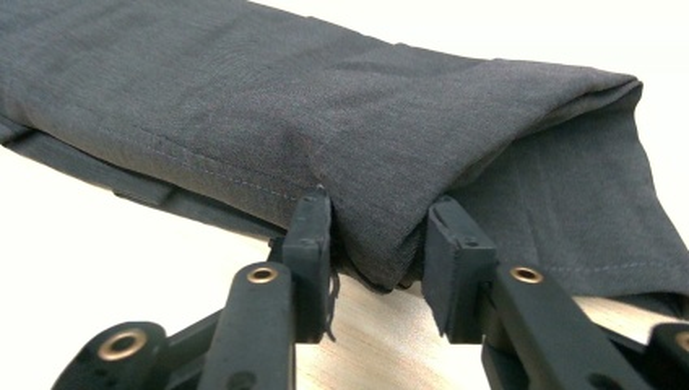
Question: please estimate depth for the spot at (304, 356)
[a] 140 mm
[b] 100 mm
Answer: [a]

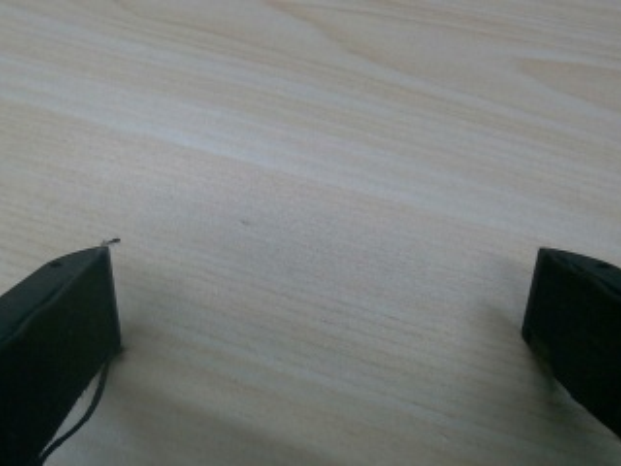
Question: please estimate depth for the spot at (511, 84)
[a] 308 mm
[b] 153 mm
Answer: [b]

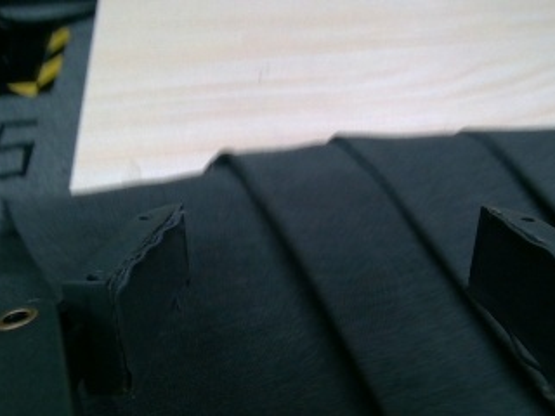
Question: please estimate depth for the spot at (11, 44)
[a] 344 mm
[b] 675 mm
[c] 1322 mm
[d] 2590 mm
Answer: [c]

